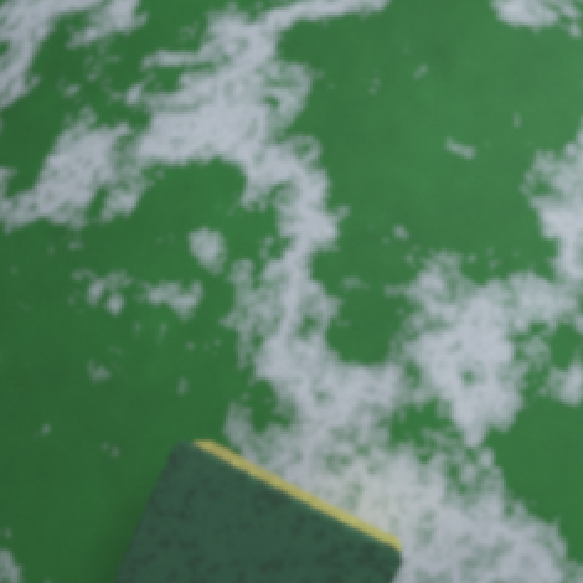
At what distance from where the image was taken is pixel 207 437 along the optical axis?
18.0 centimetres

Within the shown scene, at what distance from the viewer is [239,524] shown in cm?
14.6

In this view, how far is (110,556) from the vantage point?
17.6cm

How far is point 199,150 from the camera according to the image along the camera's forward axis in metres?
0.21

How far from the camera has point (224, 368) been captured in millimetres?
185

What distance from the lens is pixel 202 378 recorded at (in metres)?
0.18

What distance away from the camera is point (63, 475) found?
0.18 m
